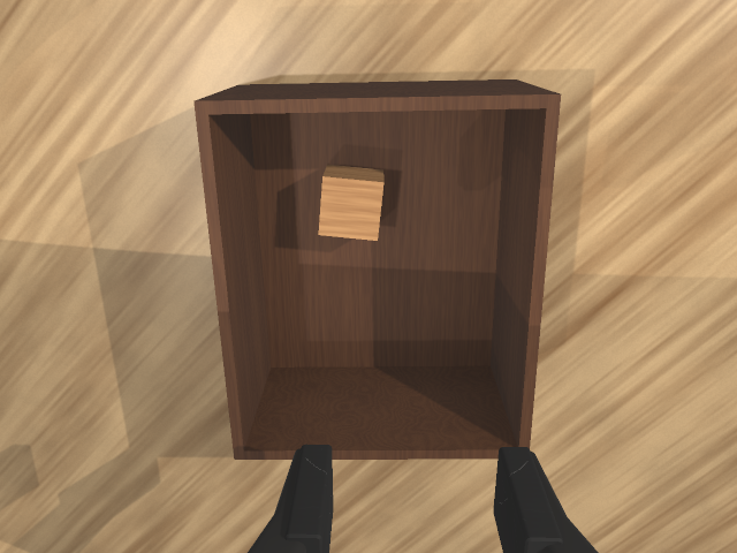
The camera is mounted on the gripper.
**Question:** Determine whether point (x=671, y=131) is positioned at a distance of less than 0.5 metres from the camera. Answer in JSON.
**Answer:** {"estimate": true}

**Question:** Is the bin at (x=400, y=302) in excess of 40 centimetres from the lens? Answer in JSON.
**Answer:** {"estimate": false}

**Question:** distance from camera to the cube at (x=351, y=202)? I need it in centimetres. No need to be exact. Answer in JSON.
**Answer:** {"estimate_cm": 26}

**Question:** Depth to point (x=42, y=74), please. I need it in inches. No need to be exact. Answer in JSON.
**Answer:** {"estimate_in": 11}

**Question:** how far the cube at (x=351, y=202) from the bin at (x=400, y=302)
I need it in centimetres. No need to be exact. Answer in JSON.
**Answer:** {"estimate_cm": 7}

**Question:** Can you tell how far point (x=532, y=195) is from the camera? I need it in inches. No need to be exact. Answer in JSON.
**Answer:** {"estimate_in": 9}

